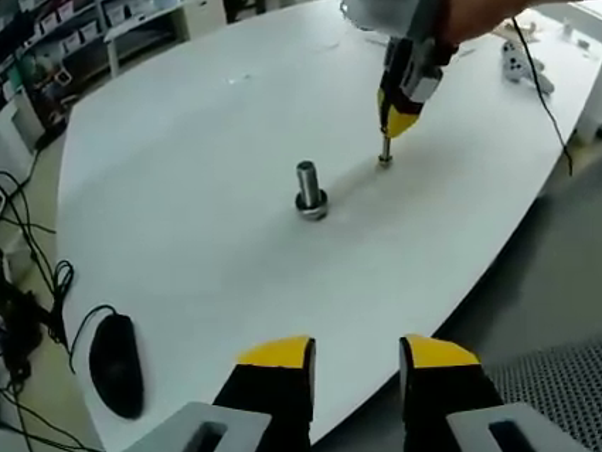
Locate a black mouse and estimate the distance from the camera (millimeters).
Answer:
(118, 360), 240 millimeters

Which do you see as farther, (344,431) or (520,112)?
(520,112)

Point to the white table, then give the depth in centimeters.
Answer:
(207, 216), 36.4 centimeters

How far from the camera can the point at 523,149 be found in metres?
0.35

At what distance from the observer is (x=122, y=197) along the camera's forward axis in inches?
16.47

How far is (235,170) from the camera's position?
0.41 meters

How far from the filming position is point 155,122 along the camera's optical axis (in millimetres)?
549

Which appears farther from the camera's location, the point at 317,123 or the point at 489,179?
the point at 317,123

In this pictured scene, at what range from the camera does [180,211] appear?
1.236ft

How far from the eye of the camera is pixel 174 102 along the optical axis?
0.59 metres

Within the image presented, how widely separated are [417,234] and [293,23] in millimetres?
914

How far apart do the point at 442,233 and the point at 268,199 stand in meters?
0.21

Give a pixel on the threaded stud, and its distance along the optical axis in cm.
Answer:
(309, 187), 30.2 cm

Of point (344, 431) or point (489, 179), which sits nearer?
point (344, 431)

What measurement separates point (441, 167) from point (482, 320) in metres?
0.21

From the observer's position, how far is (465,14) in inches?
6.80

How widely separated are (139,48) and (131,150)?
15.925 feet

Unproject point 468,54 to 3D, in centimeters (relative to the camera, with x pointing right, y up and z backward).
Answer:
(40.9, 43.6, -58.2)

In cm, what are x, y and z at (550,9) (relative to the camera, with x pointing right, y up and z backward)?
(197.3, 180.3, -131.5)

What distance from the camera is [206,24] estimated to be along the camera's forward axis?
7.911 feet
